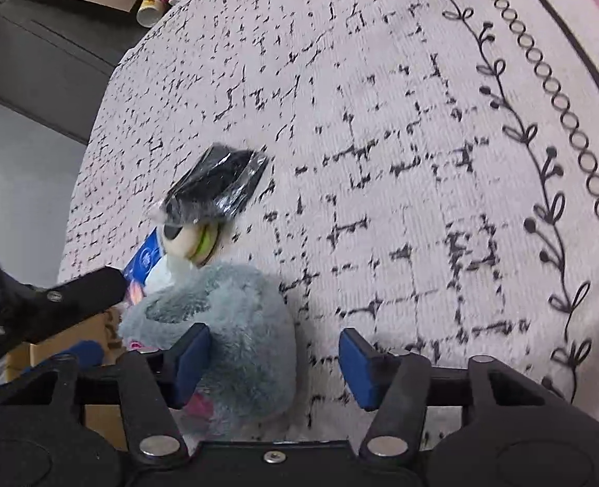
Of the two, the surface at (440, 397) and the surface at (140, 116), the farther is the surface at (140, 116).
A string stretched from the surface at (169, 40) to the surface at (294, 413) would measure 56.9 centimetres.
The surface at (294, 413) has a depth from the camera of 19.0 centimetres.
